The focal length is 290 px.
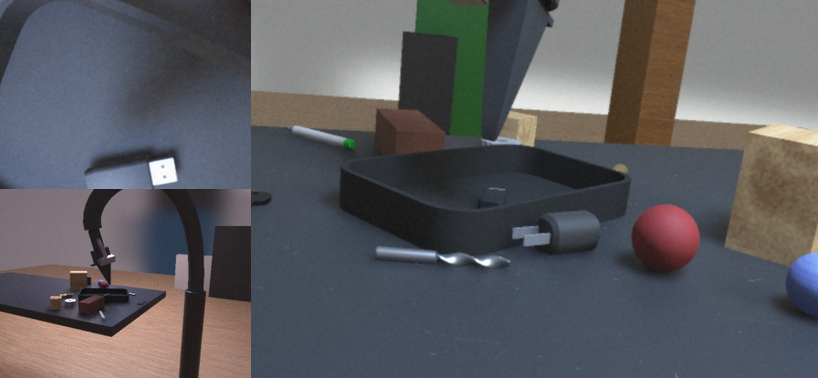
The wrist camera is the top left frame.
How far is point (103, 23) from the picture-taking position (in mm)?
142

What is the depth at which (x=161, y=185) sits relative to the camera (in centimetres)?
14.2

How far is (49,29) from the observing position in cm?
14.5

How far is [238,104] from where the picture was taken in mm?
135
